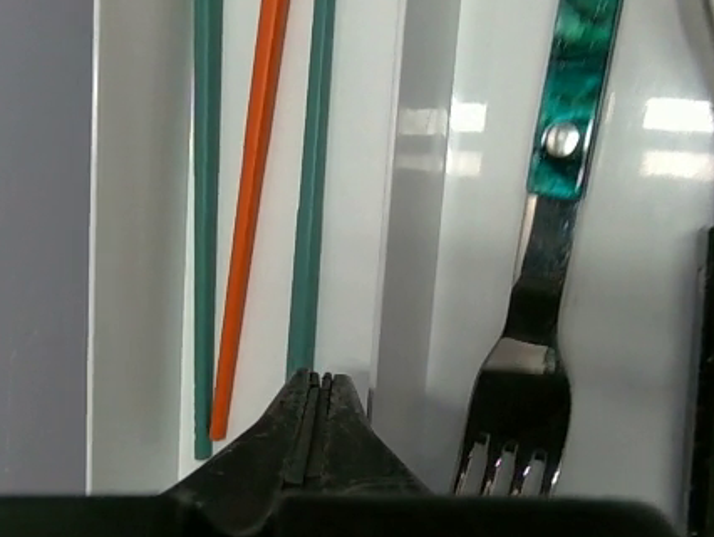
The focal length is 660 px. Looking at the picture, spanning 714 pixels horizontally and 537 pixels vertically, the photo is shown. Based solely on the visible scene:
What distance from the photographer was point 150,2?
0.178 metres

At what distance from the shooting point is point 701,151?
5.40 inches

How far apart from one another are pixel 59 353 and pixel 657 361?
0.608 ft

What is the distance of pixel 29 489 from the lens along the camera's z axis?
22.5 cm

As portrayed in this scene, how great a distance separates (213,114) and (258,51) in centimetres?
2.3

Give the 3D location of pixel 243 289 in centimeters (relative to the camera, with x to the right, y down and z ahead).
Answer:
(-3.2, 0.6, 18.7)

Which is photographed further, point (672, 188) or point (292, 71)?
point (292, 71)

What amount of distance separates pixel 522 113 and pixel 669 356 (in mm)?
63

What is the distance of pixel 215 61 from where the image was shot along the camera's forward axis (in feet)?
0.617

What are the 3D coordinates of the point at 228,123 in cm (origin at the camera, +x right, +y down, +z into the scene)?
(-3.6, -4.1, 18.9)

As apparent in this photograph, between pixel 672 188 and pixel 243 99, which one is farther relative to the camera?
pixel 243 99

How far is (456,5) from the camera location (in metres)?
0.157

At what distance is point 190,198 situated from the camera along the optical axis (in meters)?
0.196

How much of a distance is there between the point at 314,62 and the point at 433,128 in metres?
0.038

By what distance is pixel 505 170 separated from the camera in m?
0.155

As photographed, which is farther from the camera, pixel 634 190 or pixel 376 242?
pixel 376 242

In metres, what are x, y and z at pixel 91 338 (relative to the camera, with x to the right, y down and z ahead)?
(-0.070, 0.018, 0.171)

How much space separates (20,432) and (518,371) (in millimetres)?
175

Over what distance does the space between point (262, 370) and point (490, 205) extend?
0.079m

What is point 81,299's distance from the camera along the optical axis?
0.717 ft

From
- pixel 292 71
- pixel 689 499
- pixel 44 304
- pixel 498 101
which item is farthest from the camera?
pixel 44 304

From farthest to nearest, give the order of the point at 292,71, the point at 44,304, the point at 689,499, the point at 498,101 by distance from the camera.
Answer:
1. the point at 44,304
2. the point at 292,71
3. the point at 498,101
4. the point at 689,499

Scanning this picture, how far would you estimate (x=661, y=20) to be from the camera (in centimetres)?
14.0
